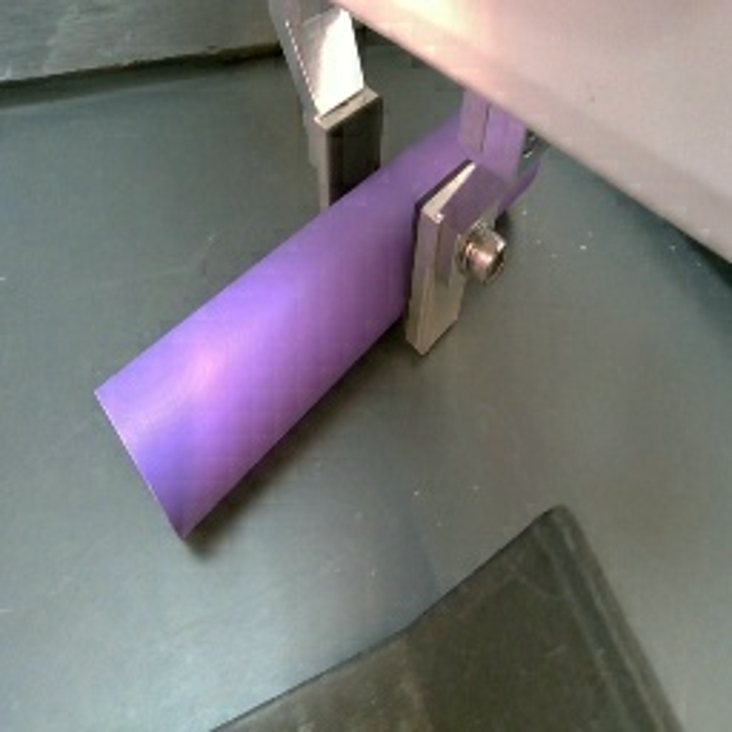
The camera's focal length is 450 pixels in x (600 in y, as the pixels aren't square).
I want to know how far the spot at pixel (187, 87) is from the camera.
8.2 in
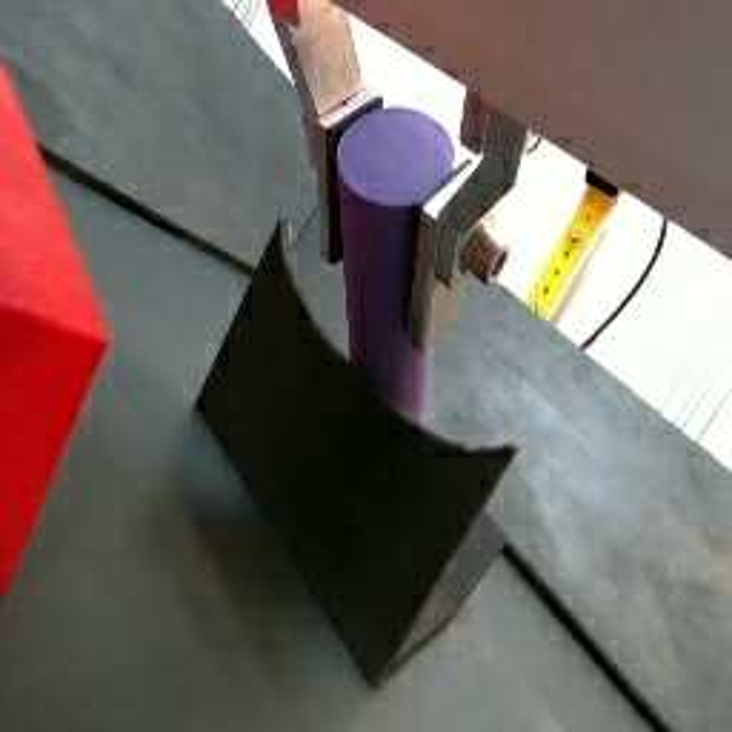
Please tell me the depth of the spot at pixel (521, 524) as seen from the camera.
13.7 in
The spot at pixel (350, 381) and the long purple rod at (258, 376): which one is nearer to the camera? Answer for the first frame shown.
the long purple rod at (258, 376)
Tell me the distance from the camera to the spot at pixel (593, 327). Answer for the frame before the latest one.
5.9 in
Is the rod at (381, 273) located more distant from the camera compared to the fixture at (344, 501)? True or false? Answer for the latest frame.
false
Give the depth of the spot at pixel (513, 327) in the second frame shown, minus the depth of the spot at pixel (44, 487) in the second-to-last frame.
13.8 in
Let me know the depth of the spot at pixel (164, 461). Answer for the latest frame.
6.3 in
